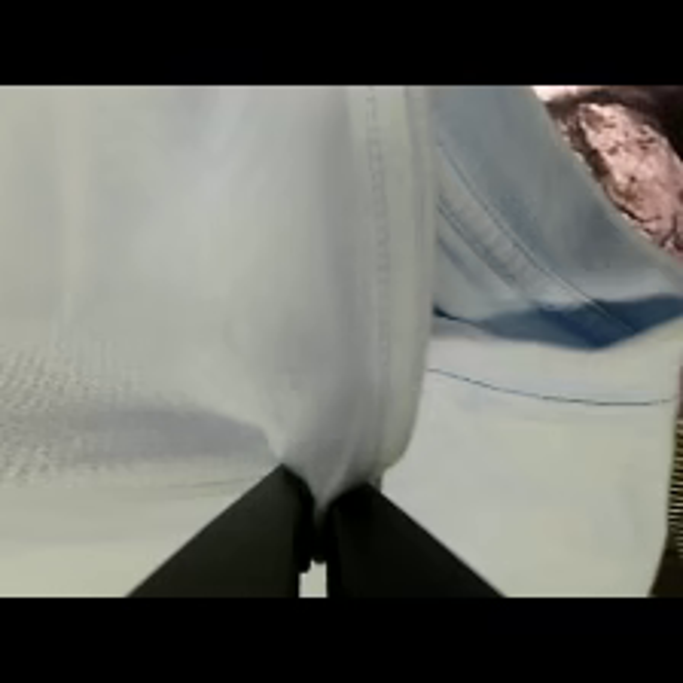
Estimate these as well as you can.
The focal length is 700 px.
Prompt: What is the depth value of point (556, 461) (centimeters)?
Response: Roughly 24.7 centimeters.

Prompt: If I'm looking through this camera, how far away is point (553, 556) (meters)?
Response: It's 0.273 meters away.

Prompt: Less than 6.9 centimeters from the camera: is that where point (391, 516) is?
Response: No.

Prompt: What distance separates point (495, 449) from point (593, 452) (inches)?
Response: It comes to 1.3 inches.

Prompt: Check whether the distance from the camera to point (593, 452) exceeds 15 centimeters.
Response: Yes.

